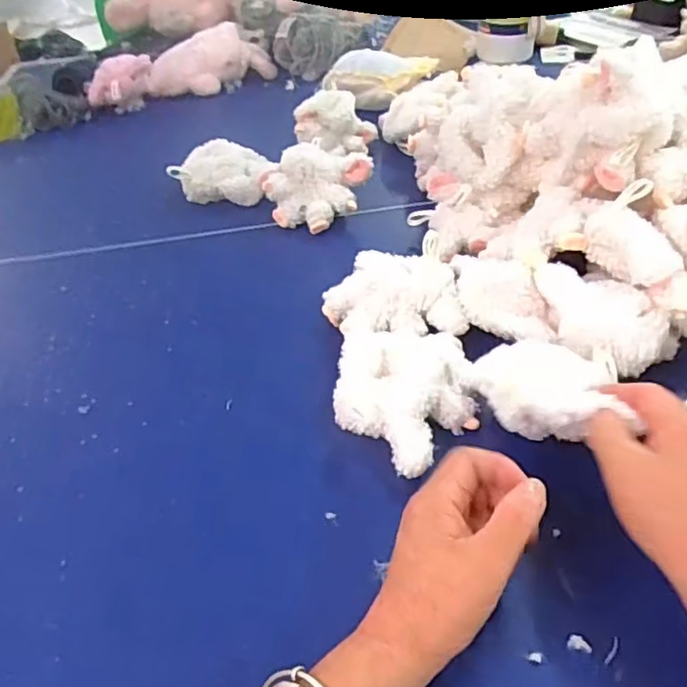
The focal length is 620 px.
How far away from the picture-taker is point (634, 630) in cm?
36.3

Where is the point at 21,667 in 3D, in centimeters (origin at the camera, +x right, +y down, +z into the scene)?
(-19.1, 19.3, 36.8)

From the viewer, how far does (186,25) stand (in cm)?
113.3

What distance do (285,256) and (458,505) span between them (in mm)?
403

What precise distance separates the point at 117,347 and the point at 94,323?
2.02 inches

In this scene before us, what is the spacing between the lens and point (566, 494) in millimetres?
431

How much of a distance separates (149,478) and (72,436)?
8.4 cm

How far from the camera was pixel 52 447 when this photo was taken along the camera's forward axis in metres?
0.501

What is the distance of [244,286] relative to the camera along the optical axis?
0.654 metres

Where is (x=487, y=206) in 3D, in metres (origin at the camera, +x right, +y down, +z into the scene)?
(0.144, -0.136, 0.618)

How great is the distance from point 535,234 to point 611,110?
0.112 metres

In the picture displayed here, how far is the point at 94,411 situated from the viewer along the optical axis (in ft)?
1.734

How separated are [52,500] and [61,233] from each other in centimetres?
42.7

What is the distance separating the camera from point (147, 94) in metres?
1.026

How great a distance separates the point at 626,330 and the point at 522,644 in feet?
0.767

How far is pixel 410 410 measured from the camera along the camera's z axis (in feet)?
1.530

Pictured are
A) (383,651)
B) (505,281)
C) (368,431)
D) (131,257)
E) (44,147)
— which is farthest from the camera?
(44,147)

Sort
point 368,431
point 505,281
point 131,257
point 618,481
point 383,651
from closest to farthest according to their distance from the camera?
point 383,651
point 618,481
point 368,431
point 505,281
point 131,257

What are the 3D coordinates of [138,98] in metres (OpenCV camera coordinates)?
(-0.336, -0.399, 1.010)

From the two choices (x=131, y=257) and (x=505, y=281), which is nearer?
(x=505, y=281)

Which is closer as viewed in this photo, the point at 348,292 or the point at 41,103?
the point at 348,292

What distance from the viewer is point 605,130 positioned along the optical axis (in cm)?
50.9
